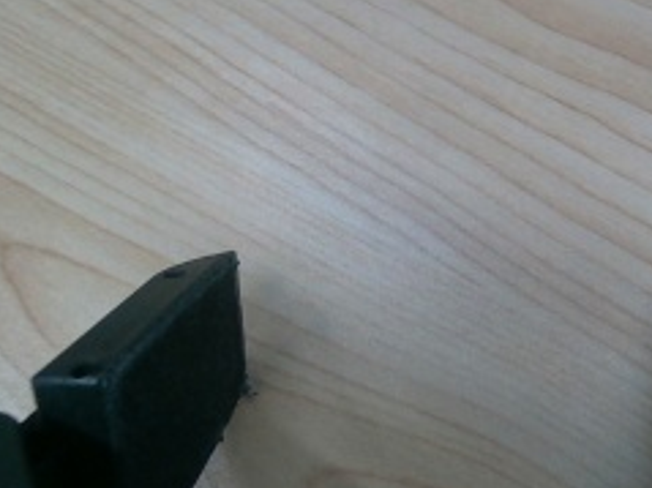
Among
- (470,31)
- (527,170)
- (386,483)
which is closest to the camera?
(386,483)

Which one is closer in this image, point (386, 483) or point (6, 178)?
point (386, 483)

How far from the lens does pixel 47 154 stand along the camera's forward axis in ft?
0.447

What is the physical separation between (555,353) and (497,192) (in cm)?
3.5

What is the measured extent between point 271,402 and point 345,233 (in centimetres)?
3.5

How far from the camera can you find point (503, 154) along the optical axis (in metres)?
0.120

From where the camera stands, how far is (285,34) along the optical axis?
0.145 meters

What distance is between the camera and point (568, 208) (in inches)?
4.37

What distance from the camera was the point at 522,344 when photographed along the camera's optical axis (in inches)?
3.92

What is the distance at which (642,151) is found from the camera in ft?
0.377

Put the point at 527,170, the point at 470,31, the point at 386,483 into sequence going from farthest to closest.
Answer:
the point at 470,31 → the point at 527,170 → the point at 386,483

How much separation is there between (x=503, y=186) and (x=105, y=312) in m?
0.079

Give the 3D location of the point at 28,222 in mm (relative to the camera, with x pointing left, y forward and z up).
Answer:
(58, 128, 4)

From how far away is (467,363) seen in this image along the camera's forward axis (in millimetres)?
100

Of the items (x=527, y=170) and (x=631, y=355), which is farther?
(x=527, y=170)

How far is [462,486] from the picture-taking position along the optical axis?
90 mm

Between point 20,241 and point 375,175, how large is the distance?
7.0cm

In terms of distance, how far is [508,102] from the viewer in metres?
0.126

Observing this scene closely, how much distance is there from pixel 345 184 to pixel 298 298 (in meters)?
0.026

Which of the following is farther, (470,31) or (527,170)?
(470,31)

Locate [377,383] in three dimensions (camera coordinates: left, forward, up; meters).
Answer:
(-0.009, 0.101, -0.024)

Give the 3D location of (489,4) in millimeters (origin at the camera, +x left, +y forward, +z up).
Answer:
(-40, 142, 59)
